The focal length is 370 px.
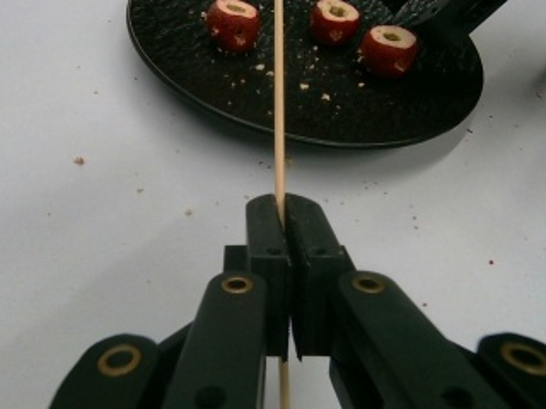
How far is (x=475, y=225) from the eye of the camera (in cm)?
18.2

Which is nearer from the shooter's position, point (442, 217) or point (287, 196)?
point (287, 196)

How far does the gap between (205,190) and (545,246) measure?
0.523 feet

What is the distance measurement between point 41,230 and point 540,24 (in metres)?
0.396

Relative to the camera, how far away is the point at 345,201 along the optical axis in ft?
0.576

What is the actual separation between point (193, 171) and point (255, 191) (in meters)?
0.030

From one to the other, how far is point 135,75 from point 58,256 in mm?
113

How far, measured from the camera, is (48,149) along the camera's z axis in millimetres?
161

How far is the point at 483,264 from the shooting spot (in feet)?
0.557

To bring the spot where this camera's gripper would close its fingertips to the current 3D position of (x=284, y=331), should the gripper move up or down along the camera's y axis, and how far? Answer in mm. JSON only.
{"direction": "down", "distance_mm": 20}

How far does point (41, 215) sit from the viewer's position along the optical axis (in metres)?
0.141

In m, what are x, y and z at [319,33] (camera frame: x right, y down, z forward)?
(0.028, -0.104, 0.227)

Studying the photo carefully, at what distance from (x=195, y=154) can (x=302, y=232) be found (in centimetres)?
10.4

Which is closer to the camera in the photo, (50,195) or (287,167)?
(50,195)

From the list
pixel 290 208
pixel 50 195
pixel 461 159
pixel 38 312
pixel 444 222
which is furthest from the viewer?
pixel 461 159

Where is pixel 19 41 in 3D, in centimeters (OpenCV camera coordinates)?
(-14.5, -9.3, 19.8)

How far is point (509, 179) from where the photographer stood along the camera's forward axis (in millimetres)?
205

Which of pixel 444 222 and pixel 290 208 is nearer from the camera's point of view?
pixel 290 208

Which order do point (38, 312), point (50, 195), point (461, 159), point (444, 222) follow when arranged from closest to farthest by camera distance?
point (38, 312), point (50, 195), point (444, 222), point (461, 159)

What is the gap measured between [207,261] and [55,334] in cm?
5.8

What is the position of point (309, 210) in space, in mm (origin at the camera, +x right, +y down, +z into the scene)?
(9, 2, 96)

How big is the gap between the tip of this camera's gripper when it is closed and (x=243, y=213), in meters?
0.049

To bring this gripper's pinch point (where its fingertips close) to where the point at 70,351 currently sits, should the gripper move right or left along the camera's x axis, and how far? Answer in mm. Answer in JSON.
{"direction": "left", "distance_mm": 66}

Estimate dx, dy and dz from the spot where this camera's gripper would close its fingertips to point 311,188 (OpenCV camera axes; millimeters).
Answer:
(18, -15, 62)

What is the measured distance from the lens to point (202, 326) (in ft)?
0.195

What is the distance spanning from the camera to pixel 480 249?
0.174 meters

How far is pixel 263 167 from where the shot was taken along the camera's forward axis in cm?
17.8
